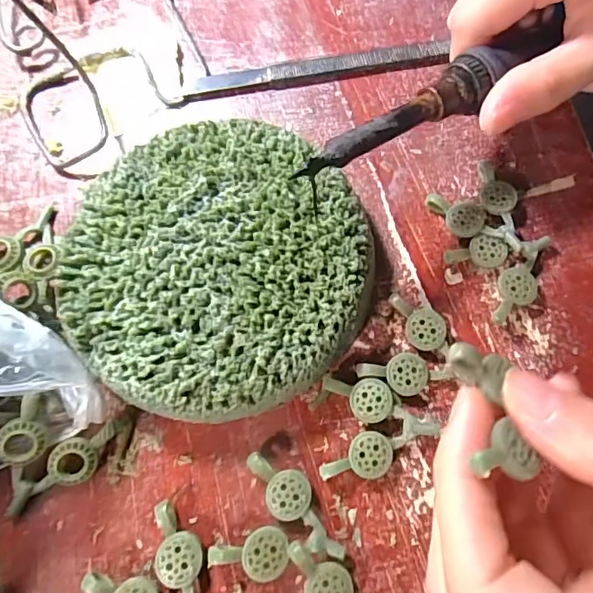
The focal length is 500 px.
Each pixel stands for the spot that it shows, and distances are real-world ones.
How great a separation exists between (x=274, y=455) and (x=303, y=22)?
18.5 cm

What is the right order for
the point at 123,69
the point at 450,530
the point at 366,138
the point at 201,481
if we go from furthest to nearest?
1. the point at 123,69
2. the point at 201,481
3. the point at 366,138
4. the point at 450,530

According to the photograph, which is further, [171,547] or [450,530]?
[171,547]

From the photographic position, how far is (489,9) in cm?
15.3

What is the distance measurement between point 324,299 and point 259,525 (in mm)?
73

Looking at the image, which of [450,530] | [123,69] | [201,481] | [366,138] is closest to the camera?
[450,530]

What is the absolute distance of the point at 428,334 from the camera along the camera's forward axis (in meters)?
0.17

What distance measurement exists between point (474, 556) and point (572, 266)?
0.12m

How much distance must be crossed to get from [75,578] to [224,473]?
51 millimetres

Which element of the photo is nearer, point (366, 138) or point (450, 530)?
point (450, 530)

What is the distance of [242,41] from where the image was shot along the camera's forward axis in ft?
0.72

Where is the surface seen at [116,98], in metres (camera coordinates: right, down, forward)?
(-0.075, -0.085, 0.216)

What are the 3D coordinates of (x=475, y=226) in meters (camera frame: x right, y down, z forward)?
(0.068, -0.027, 0.178)

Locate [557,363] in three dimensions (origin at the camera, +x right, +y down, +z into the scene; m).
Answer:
(0.093, 0.023, 0.169)

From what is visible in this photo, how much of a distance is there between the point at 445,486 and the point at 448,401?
57 mm

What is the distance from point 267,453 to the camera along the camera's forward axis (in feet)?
0.57

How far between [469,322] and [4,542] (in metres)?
0.17

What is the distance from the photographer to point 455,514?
11.3cm

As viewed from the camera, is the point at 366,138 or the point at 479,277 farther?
the point at 479,277

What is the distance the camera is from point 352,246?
0.17 metres

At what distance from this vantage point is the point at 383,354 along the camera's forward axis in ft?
0.58

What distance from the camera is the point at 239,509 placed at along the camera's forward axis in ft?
0.56

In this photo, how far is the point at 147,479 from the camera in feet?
0.58
